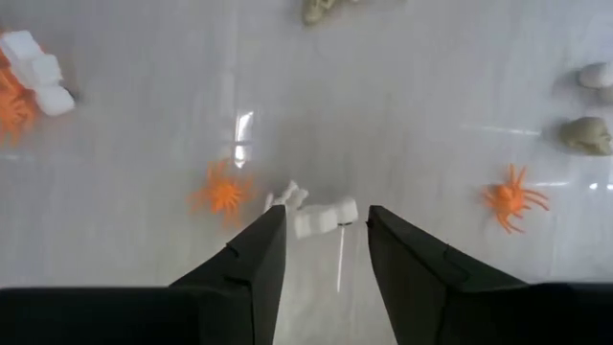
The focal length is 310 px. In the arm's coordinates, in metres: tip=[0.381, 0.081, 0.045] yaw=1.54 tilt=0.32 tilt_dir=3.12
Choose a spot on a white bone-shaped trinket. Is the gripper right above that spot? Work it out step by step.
White bone-shaped trinket: pixel (291, 196)
Spot straight below the gripper: (327, 208)
Gap right in the image ≈ -0.016 m
Gap up in the image ≈ 0.005 m
Image right, in the arm's axes = (cos(yaw), sin(yaw)) = (cos(1.54), sin(1.54)) = (0.031, 1.000)
Image up, in the arm's axes = (-sin(yaw), cos(yaw)) = (-1.000, 0.031)
Move = gap right × image right + gap up × image up = -0.016 × (0.031, 1.000) + 0.005 × (-1.000, 0.031) = (-0.005, -0.016) m
Target = tip + move = (0.381, 0.081) + (-0.005, -0.016) = (0.376, 0.065) m
Distance to move = √((-0.005)² + (-0.016)²) = 0.017 m
Lined up (within 0.02 m)? 0.017 < 0.02, so yes
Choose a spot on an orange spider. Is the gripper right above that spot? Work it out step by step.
Orange spider: pixel (223, 193)
Spot straight below the gripper: (327, 208)
Gap right in the image ≈ -0.050 m
Gap up in the image ≈ 0.006 m
Image right, in the arm's axes = (cos(yaw), sin(yaw)) = (cos(1.54), sin(1.54)) = (0.031, 1.000)
Image up, in the arm's axes = (-sin(yaw), cos(yaw)) = (-1.000, 0.031)
Move = gap right × image right + gap up × image up = -0.050 × (0.031, 1.000) + 0.006 × (-1.000, 0.031) = (-0.008, -0.050) m
Target = tip + move = (0.381, 0.081) + (-0.008, -0.050) = (0.373, 0.031) m
Distance to move = √((-0.008)² + (-0.050)²) = 0.051 m
Lined up (within 0.02 m)? 0.051 ≥ 0.02, so no
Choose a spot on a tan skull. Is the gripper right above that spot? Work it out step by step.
Tan skull: pixel (585, 136)
Spot straight below the gripper: (327, 208)
Gap right in the image ≈ 0.131 m
Gap up in the image ≈ 0.034 m
Image right, in the arm's axes = (cos(yaw), sin(yaw)) = (cos(1.54), sin(1.54)) = (0.031, 1.000)
Image up, in the arm's axes = (-sin(yaw), cos(yaw)) = (-1.000, 0.031)
Move = gap right × image right + gap up × image up = 0.131 × (0.031, 1.000) + 0.034 × (-1.000, 0.031) = (-0.030, 0.132) m
Target = tip + move = (0.381, 0.081) + (-0.030, 0.132) = (0.351, 0.213) m
Distance to move = √((-0.030)² + 0.132²) = 0.135 m
Lined up (within 0.02 m)? 0.135 ≥ 0.02, so no
